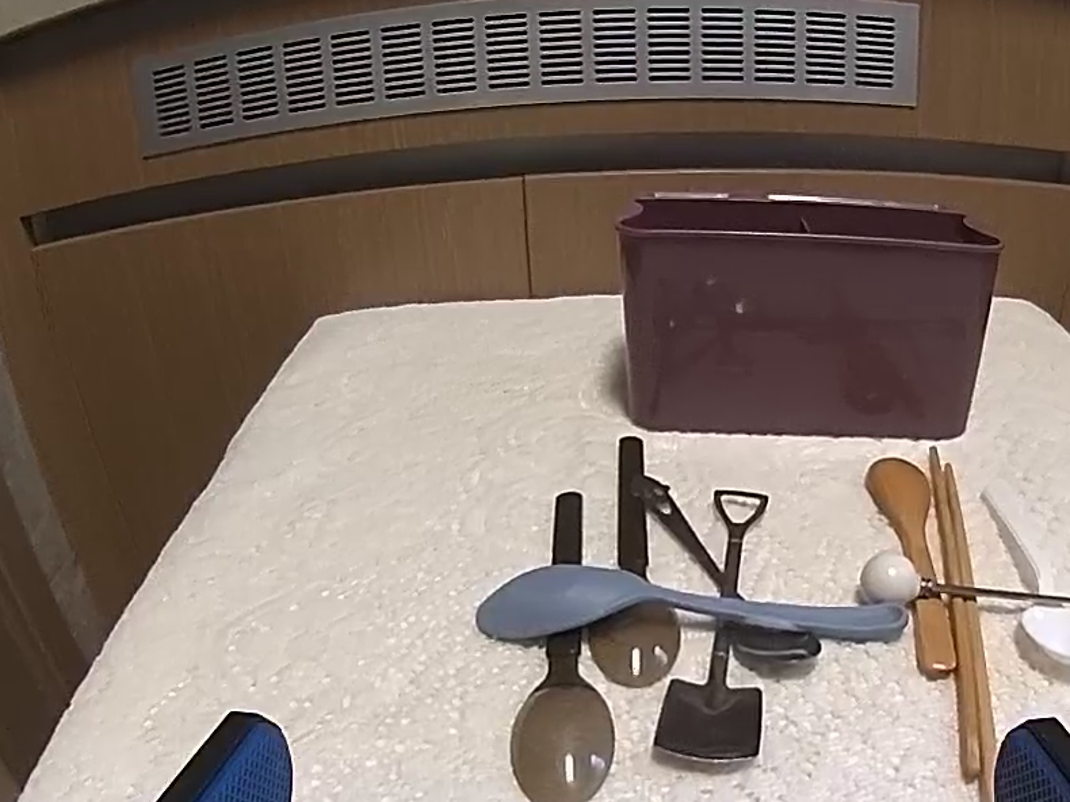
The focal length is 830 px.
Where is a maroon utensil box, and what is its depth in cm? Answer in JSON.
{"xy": [768, 316], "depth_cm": 38.4}
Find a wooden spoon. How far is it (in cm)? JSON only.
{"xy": [895, 481], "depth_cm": 36.5}
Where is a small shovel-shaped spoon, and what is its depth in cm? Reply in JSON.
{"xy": [565, 726], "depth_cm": 25.0}
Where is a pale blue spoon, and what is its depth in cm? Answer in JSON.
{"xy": [557, 598], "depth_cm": 28.8}
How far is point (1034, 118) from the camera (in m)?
0.552
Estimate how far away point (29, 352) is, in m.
0.600
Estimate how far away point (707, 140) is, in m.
0.567
